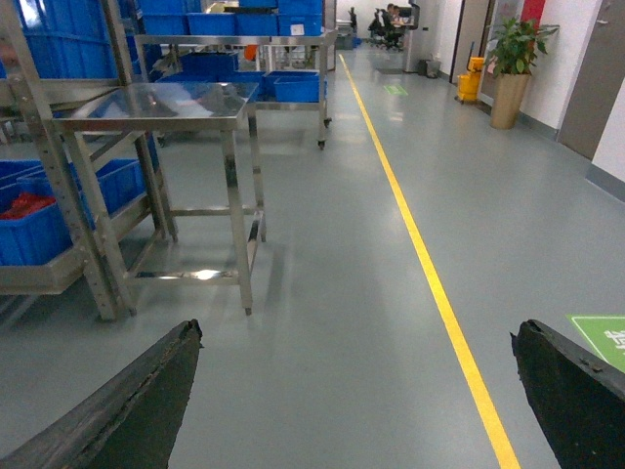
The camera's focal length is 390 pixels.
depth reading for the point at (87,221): 1.34 metres
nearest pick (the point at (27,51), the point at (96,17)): The point at (27,51)
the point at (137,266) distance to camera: 1.72 metres
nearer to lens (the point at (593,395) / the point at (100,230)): The point at (593,395)
